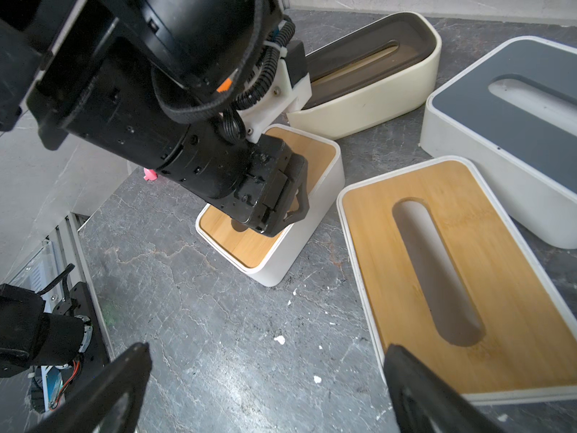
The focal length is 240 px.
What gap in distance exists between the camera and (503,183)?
0.241 meters

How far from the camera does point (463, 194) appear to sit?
22.6 centimetres

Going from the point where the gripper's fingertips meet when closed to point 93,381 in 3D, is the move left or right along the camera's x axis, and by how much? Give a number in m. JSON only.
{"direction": "left", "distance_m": 0.053}

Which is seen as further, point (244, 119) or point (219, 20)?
point (244, 119)

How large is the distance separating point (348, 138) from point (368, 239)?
0.184 metres

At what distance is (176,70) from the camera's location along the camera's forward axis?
98 millimetres

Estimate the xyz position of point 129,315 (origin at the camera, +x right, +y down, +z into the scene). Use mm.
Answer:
(-243, 140, 353)

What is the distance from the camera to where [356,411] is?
0.744ft

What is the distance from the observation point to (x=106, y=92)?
100mm

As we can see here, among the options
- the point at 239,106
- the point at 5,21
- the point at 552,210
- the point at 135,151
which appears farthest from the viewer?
the point at 552,210

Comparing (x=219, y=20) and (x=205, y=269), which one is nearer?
(x=219, y=20)

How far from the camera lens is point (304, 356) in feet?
0.849

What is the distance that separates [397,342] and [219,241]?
0.662ft

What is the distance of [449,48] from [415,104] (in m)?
0.134

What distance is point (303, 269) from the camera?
303 millimetres

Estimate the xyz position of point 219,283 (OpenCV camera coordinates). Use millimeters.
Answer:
(-97, 86, 329)

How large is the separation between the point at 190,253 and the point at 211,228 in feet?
0.321

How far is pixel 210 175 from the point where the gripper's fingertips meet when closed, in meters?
0.113

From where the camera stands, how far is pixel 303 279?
0.971 ft

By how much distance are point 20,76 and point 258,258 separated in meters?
0.210

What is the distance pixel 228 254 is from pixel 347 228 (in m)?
0.132

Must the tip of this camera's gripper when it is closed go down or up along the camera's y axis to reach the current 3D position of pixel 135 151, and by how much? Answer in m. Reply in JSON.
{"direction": "up", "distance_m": 0.083}

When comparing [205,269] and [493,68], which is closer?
[493,68]

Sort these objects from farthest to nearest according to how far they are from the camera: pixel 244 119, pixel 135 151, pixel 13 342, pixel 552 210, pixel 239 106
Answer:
1. pixel 13 342
2. pixel 552 210
3. pixel 244 119
4. pixel 239 106
5. pixel 135 151

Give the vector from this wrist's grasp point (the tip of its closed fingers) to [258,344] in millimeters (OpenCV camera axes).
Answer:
(-29, 86, 183)

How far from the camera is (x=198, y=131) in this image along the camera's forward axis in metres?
0.143

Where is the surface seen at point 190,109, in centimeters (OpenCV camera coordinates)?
(-4.4, -4.5, 10.6)
